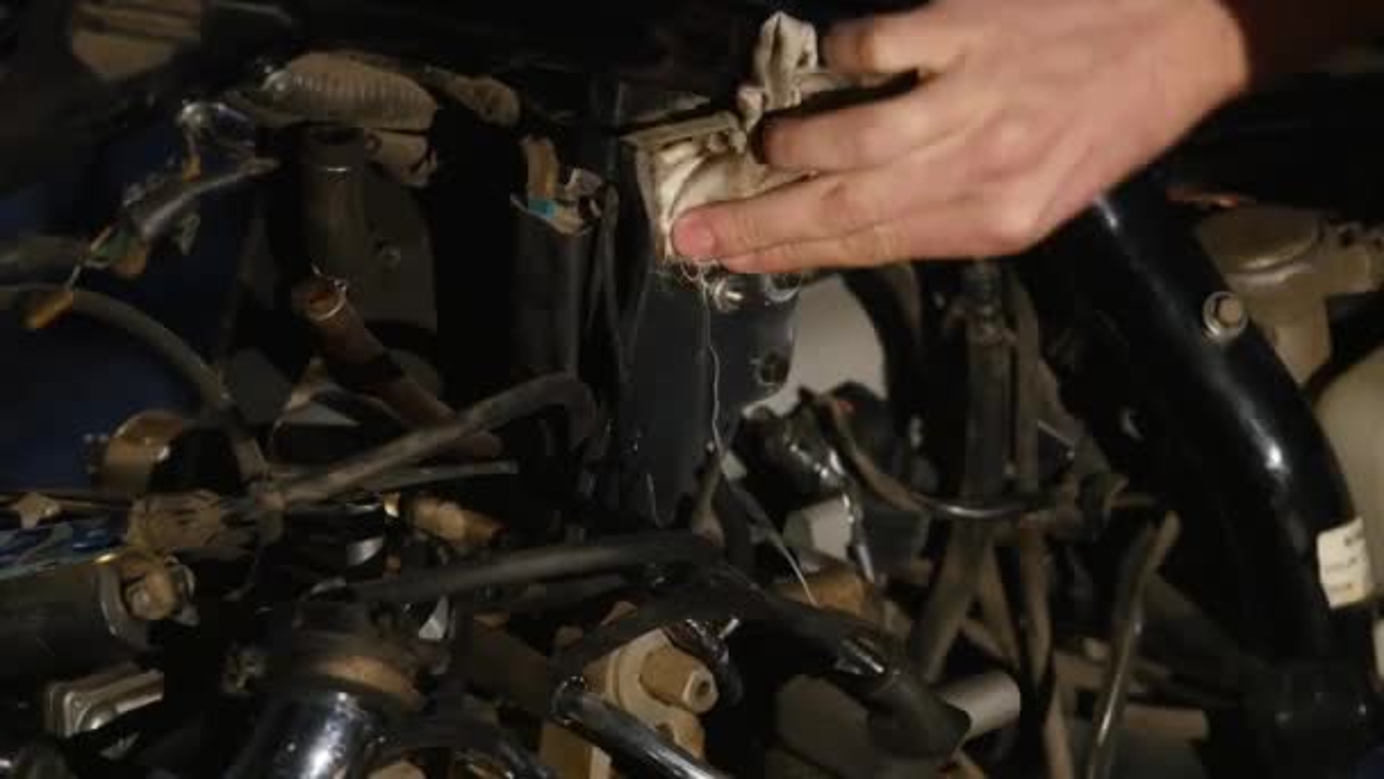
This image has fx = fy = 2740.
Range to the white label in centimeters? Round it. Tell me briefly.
About 93 cm from the camera.
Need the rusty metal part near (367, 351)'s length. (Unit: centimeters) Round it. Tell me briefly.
It's about 8 cm long.
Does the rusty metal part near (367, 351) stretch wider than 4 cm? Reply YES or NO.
NO
